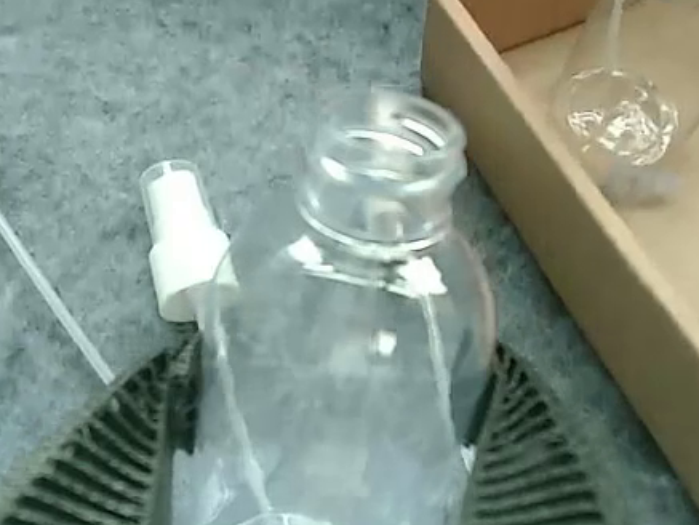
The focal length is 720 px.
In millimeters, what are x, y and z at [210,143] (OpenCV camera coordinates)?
(-43, -37, 220)

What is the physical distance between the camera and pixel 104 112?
0.732 ft

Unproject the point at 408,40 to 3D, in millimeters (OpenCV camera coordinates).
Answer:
(20, -74, 237)

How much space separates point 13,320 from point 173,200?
0.055 metres

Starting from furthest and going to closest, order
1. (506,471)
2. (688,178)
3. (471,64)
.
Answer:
1. (688,178)
2. (471,64)
3. (506,471)

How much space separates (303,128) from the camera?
22.3cm

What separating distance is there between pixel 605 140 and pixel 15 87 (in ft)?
0.609

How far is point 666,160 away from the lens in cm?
21.7

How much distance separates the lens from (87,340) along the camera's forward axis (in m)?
0.194

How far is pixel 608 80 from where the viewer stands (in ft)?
0.737

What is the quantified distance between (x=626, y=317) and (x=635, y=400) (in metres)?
0.025

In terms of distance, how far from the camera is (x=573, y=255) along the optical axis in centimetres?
18.2

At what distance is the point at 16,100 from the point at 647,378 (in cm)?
19.9

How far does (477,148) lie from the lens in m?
0.207

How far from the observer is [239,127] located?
0.729 ft

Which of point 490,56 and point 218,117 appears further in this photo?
point 218,117

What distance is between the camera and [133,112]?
223mm

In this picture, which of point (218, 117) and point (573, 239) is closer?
point (573, 239)

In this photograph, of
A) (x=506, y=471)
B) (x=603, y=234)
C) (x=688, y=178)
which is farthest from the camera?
(x=688, y=178)

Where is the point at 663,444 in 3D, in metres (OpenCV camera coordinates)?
(0.075, 0.043, 0.181)

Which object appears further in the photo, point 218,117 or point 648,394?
point 218,117

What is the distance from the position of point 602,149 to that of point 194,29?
0.136 m

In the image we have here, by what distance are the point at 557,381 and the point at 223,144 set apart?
4.63 inches
